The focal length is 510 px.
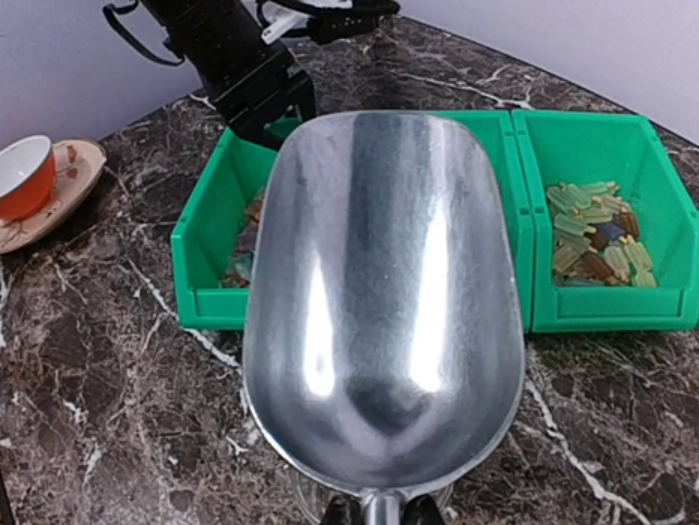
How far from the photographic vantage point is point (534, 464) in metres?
0.280

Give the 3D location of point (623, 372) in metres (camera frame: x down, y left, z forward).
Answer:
(0.076, -0.184, 0.309)

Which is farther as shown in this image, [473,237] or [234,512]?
[234,512]

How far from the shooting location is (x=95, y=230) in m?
0.491

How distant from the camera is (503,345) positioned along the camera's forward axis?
0.333ft

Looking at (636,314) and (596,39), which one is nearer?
(636,314)

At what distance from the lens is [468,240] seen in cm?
11.5

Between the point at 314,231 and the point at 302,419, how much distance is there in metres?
0.044

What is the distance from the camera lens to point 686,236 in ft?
0.963

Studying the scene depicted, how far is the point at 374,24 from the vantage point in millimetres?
367

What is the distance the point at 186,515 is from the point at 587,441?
10.01 inches

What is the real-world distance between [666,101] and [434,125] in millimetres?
507

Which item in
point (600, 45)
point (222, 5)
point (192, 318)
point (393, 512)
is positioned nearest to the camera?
point (393, 512)

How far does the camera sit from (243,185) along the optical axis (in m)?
0.434

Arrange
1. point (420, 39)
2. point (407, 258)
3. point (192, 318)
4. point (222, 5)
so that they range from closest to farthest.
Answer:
point (407, 258) → point (222, 5) → point (192, 318) → point (420, 39)

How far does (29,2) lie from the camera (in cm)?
50.9

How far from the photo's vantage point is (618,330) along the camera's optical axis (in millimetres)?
331

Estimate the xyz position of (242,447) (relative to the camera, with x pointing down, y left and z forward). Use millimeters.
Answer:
(120, 70, 315)

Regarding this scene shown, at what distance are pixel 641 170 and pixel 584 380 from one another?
18.7 cm

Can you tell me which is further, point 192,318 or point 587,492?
point 192,318

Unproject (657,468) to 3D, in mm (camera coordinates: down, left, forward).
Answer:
(129, -188, 260)

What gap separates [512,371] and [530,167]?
0.274 meters

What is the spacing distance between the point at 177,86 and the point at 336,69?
0.242 meters
